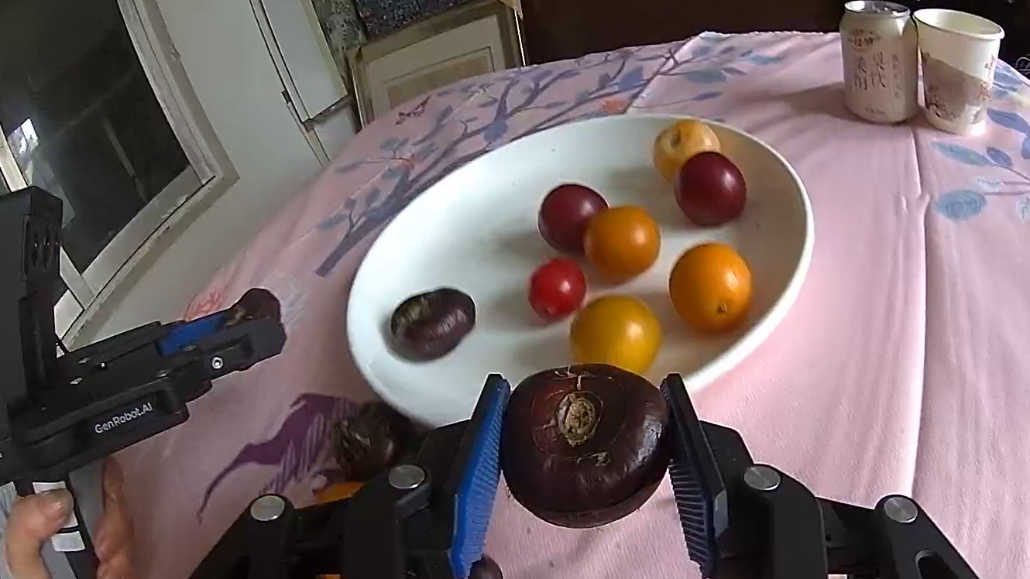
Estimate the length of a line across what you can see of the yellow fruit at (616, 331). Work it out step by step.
Physical size ≈ 3.6 cm
Opposite edges: (572, 323), (661, 340)
Size in pixels = √((661 − 572)² + (340 − 323)²) = 91 px
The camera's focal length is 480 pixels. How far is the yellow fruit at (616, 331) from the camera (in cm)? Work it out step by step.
Depth = focal length × physical size / size in pixels = 480 × 3.6 / 91 = 19.0 cm
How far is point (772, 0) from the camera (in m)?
0.927
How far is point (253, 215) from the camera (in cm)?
116.7
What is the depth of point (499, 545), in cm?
16.1
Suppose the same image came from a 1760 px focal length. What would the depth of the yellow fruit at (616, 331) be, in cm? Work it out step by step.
Depth = focal length × physical size / size in pixels = 1760 × 3.6 / 91 = 69.6 cm
